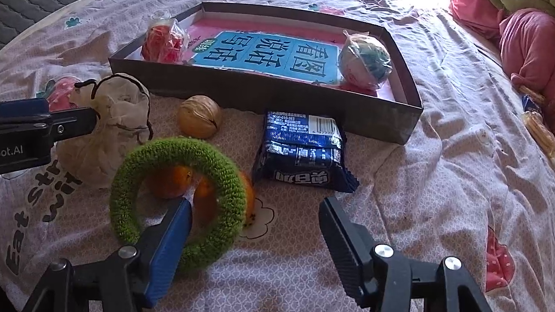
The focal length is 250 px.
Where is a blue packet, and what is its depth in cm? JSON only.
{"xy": [301, 150], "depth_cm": 15.3}
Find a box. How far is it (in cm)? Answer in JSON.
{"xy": [387, 115], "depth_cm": 17.9}
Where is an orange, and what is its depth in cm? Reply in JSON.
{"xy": [169, 183], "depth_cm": 14.9}
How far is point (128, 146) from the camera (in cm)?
14.8
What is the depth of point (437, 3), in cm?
65.2
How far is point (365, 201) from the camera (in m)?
0.151
